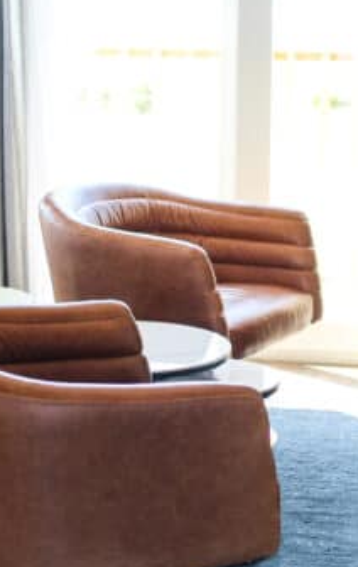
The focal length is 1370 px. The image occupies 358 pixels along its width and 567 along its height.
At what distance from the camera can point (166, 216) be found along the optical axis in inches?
167

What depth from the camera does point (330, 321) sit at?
4.97 meters

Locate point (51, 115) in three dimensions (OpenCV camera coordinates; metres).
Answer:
(-0.44, -0.58, 4.76)

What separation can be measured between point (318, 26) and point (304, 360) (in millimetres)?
1216

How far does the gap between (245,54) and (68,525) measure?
9.56 ft

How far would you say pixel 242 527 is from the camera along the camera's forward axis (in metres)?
2.26

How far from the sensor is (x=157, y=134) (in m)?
5.18

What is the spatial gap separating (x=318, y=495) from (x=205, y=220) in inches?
40.7

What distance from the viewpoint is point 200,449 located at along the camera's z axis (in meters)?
2.22

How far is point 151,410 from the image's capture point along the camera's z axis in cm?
218

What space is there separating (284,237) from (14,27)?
1.25 metres

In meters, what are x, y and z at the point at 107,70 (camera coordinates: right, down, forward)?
(-0.28, -0.82, 5.24)

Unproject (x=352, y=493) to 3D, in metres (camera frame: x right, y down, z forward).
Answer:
(0.45, 0.55, 3.61)

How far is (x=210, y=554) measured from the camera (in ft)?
7.39

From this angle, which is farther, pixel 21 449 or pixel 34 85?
pixel 34 85

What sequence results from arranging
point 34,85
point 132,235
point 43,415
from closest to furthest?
point 43,415 → point 132,235 → point 34,85

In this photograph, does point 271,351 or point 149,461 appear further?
point 271,351

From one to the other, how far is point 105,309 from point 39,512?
0.55 meters

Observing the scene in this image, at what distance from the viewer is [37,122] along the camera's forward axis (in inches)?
187

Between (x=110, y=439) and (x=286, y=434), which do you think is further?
(x=286, y=434)

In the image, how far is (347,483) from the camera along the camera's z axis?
12.1 feet

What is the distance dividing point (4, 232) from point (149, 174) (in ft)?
2.14

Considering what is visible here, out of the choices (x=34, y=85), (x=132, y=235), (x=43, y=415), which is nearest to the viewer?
(x=43, y=415)
